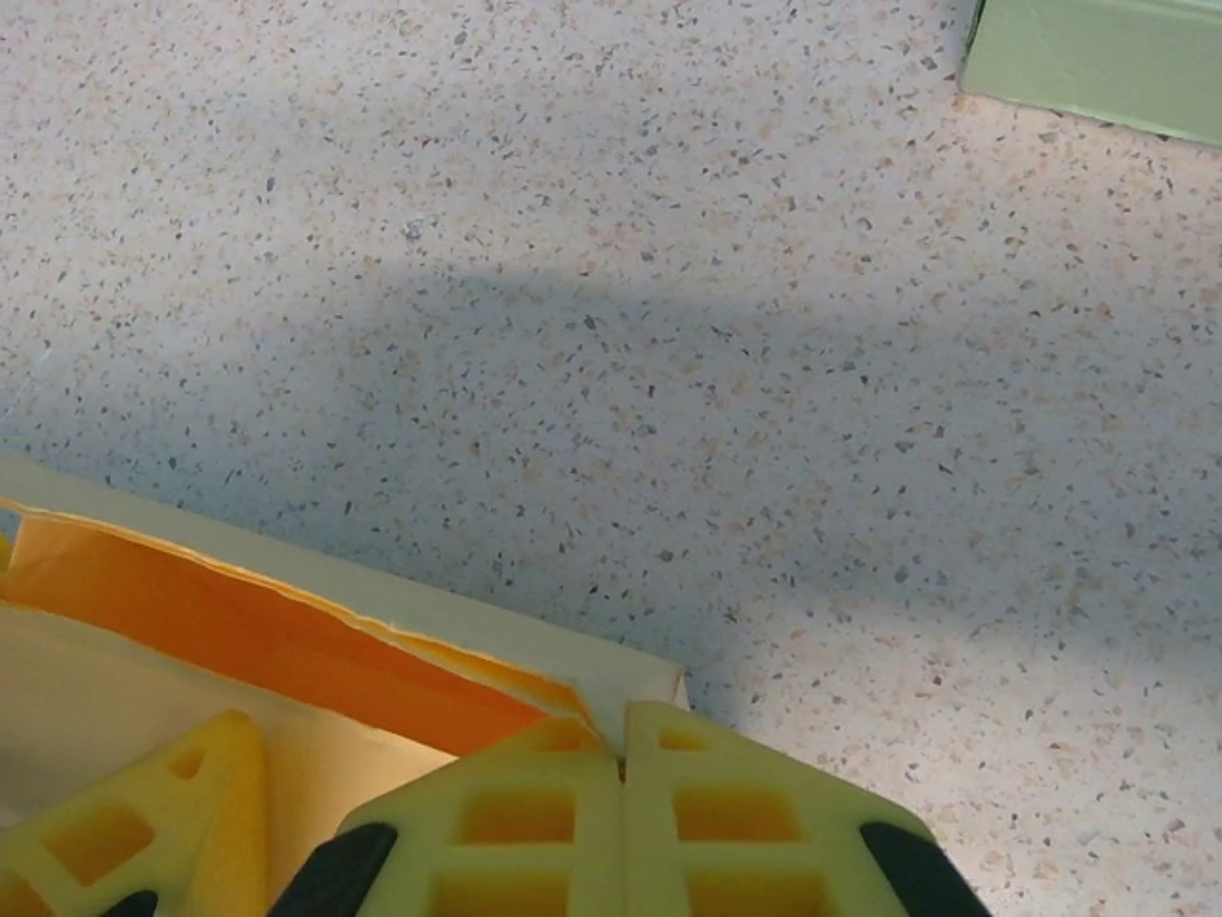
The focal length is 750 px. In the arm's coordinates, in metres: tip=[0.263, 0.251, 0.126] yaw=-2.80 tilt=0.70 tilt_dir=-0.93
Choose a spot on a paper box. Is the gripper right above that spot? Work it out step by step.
Paper box: at (1127, 62)
Spot straight below the gripper: (728, 677)
Gap right in the picture ≈ 0.106 m
Gap up in the picture ≈ 0.147 m
Picture right, in the arm's axes = (cos(yaw), sin(yaw)) = (cos(-2.80), sin(-2.80)) = (-0.942, -0.335)
Picture up, in the arm's axes = (-sin(yaw), cos(yaw)) = (0.335, -0.942)
Move = gap right * picture right + gap up * picture up = 0.106 * (-0.942, -0.335) + 0.147 * (0.335, -0.942) = (-0.051, -0.174) m
New position = tip + move = (0.263, 0.251) + (-0.051, -0.174) = (0.212, 0.077) m
Length of the move = sqrt((-0.051)^2 + (-0.174)^2) = 0.181 m
Lined up (within 0.02 m)? 0.181 >= 0.02, so no
